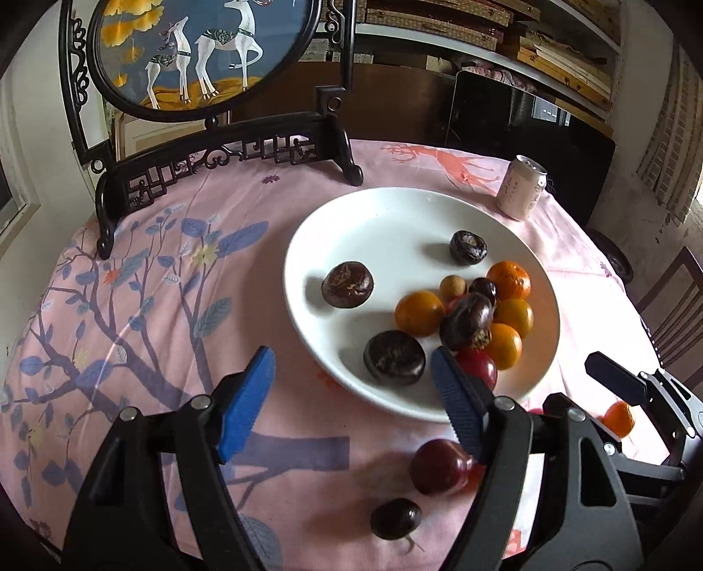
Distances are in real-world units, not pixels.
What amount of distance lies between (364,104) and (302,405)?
1.038 metres

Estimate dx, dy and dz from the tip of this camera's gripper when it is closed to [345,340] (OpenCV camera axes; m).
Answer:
(-0.004, 0.011, 0.067)

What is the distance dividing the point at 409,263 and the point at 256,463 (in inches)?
8.57

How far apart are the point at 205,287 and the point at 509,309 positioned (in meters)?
0.265

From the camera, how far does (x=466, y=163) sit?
0.477 m

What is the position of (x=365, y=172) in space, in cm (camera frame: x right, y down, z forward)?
(2.1, -16.6, 40.0)

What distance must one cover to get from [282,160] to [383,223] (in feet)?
0.654

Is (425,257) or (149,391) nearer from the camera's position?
(149,391)

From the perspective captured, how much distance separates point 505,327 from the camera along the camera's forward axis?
17.5cm

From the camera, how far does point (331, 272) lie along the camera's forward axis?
21.2cm

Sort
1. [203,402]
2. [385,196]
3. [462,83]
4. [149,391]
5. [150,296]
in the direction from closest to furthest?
[203,402]
[149,391]
[150,296]
[385,196]
[462,83]

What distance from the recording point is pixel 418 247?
0.276m

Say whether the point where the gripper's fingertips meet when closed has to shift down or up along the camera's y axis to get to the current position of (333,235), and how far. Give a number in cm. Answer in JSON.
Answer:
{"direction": "up", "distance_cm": 7.7}

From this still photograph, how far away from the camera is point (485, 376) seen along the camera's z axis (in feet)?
0.482

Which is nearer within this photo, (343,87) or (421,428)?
(421,428)

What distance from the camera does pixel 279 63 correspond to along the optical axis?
10.36 inches

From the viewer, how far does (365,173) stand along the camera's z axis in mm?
397

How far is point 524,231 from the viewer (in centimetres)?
33.6

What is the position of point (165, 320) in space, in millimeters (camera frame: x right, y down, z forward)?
(-167, 37, 198)

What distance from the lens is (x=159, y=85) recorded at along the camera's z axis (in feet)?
0.655

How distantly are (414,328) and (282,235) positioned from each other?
0.548 feet

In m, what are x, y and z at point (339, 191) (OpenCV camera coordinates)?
(-0.016, -0.117, 0.351)

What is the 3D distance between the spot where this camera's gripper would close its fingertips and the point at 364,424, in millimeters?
70

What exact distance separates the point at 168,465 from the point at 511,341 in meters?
0.261

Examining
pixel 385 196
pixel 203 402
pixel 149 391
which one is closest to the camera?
pixel 203 402

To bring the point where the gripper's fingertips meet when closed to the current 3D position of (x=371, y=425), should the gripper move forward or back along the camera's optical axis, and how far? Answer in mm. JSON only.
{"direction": "forward", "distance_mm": 31}

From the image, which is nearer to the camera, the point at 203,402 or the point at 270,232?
the point at 203,402
